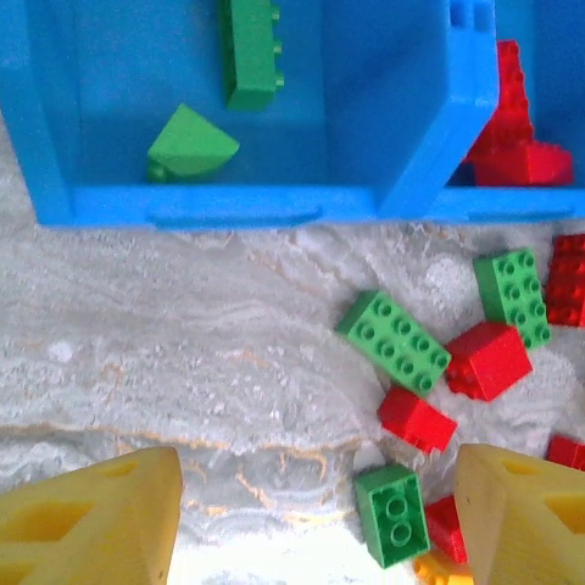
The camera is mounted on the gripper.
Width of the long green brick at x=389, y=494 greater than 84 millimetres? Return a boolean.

False

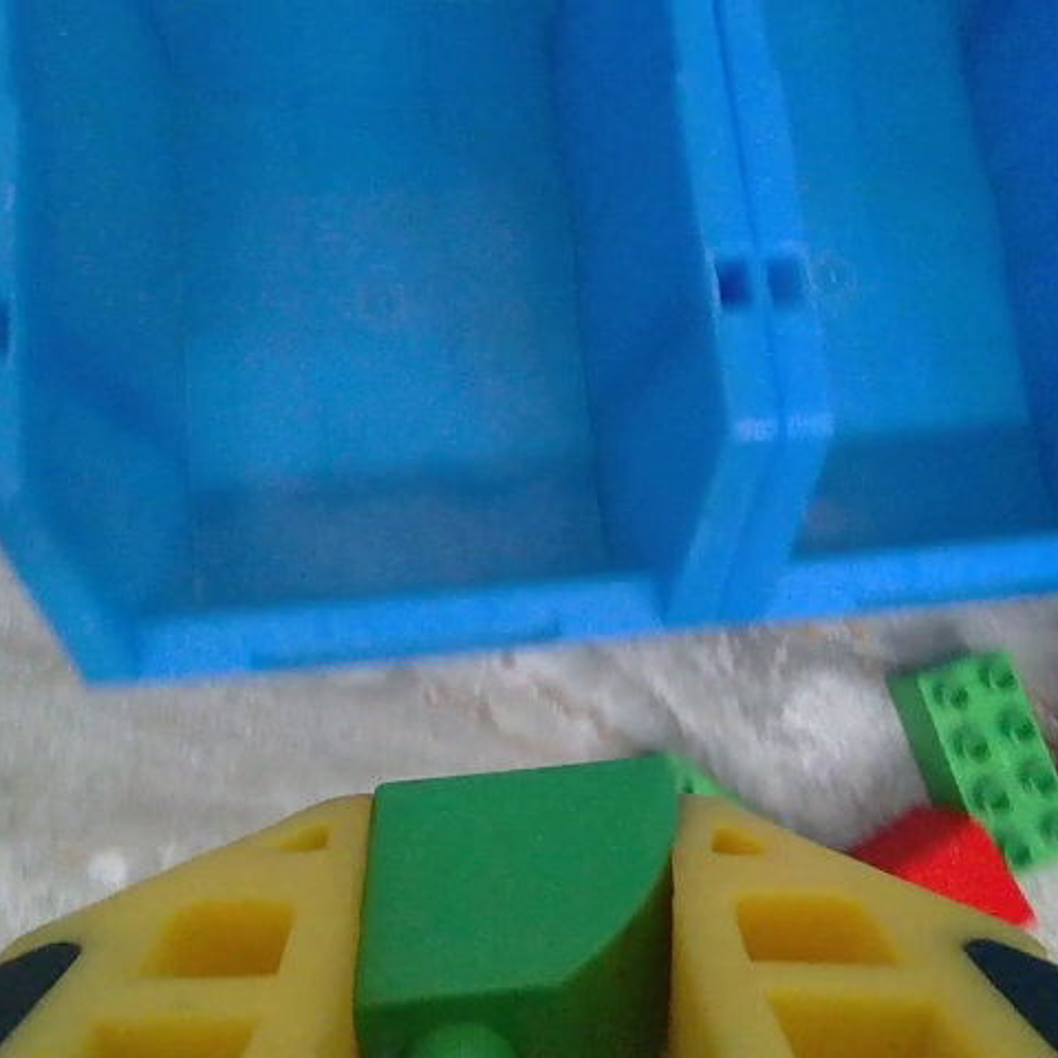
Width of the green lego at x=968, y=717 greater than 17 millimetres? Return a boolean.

True

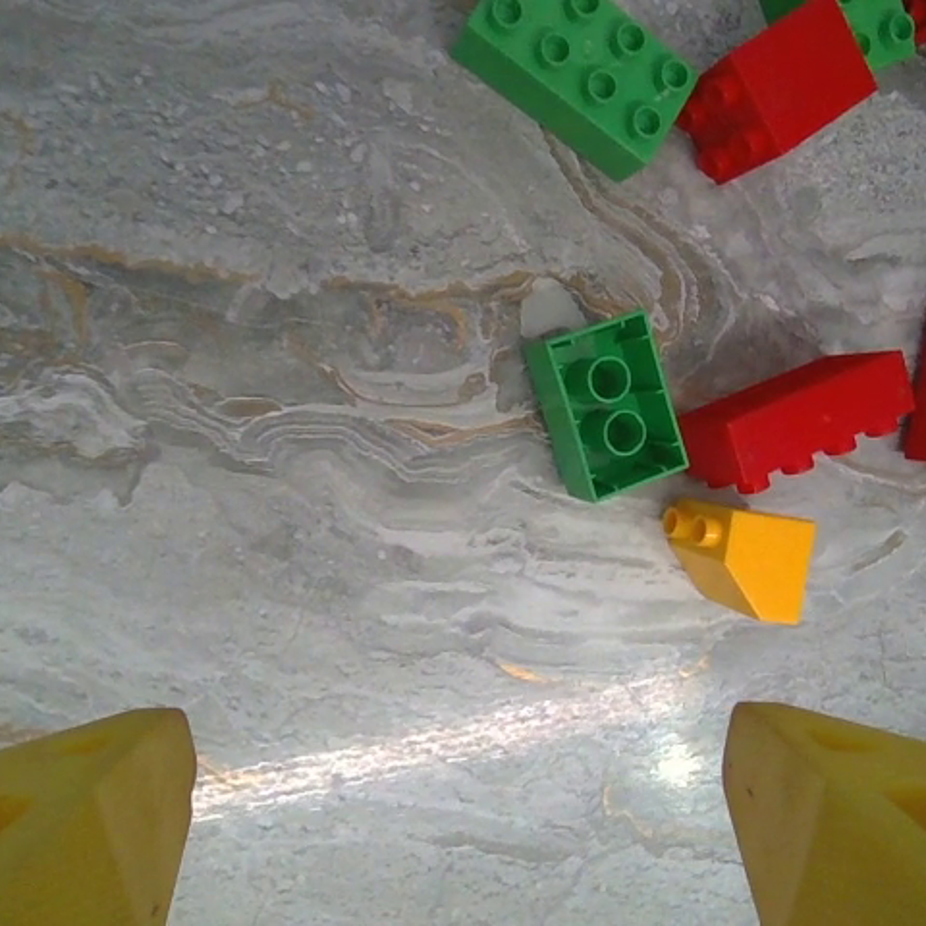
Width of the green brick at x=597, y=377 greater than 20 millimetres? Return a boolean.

True

